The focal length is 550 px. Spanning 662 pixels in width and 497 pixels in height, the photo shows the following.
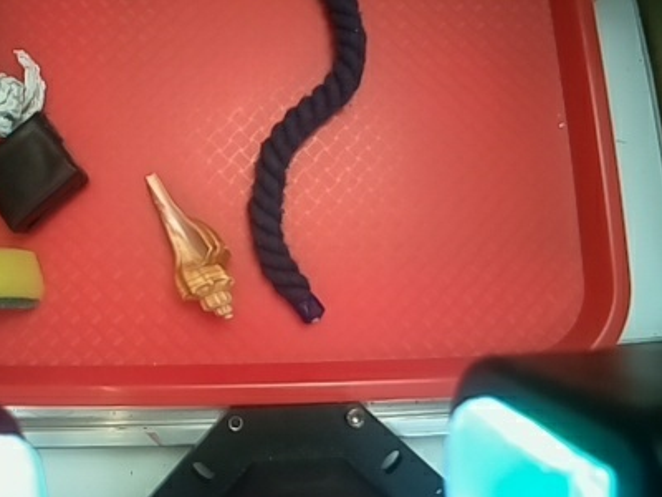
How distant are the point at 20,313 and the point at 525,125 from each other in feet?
0.966

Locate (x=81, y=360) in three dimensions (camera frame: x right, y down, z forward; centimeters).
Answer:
(-12.8, 5.9, 27.1)

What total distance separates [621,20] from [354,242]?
0.701ft

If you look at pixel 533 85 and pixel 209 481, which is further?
pixel 533 85

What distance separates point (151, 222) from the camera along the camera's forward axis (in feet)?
0.922

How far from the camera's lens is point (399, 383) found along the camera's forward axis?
0.284m

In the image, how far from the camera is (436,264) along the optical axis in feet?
0.993

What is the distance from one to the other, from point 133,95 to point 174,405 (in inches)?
6.55

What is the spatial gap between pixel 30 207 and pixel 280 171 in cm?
12.7

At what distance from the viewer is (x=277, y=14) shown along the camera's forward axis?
30.2 centimetres

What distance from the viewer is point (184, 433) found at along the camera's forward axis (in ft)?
0.923

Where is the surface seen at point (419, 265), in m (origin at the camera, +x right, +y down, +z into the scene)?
(0.047, 0.009, 0.301)

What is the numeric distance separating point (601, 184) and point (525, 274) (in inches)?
2.48

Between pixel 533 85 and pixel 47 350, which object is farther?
pixel 533 85

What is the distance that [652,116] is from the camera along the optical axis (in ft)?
1.092

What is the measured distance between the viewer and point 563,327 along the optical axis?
1.020 ft

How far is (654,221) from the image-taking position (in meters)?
0.329

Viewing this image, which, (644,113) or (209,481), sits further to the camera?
(644,113)

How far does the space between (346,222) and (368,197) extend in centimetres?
1.8

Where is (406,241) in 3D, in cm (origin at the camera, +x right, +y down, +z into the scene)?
(4.0, -0.4, 30.1)

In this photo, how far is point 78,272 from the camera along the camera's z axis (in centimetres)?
27.4
